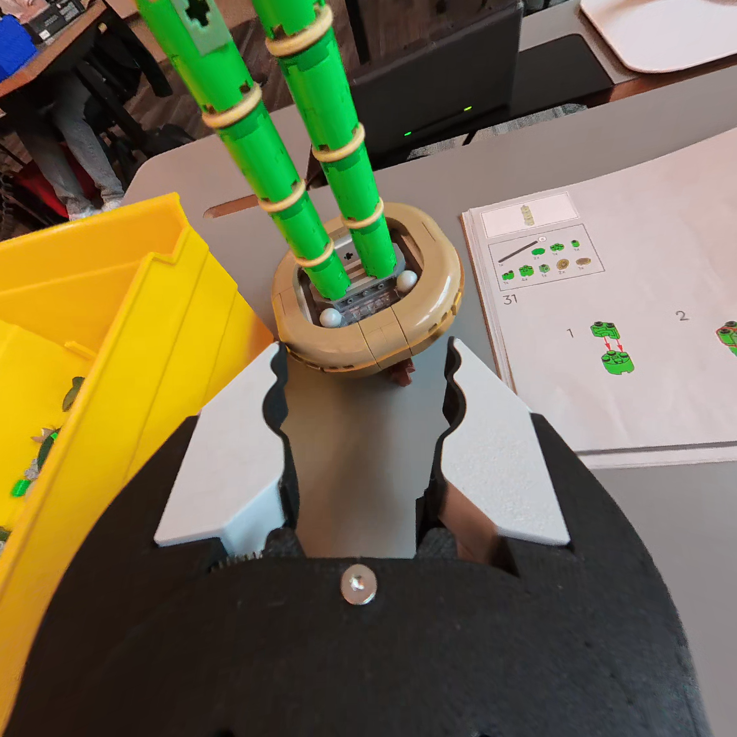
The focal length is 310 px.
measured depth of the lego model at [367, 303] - 14.8 cm
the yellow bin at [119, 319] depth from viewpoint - 10.7 cm
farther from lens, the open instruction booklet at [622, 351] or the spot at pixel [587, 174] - The spot at pixel [587, 174]
